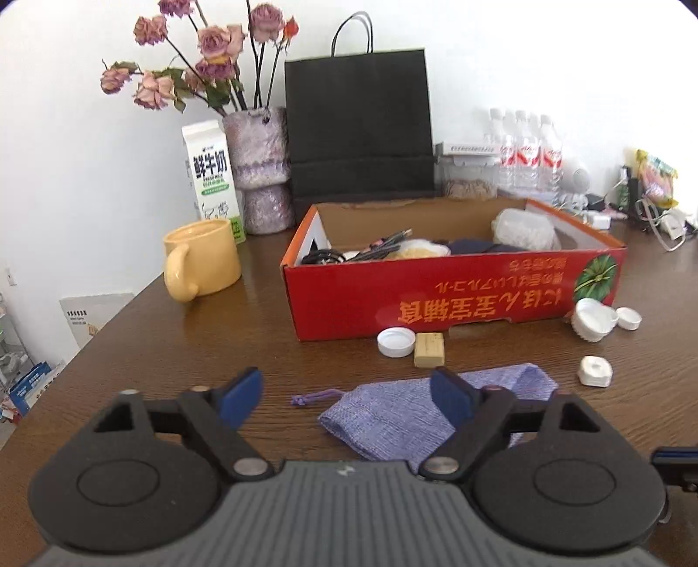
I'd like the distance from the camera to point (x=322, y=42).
Looks like 0.526 meters.
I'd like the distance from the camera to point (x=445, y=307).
Looks like 0.259 meters.
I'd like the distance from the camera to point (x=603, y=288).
Looks like 0.249 meters.
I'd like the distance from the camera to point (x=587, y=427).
Looks like 0.066 meters.
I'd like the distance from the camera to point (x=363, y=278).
Looks like 0.246 meters.
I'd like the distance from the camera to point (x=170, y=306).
Looks like 0.367 meters.
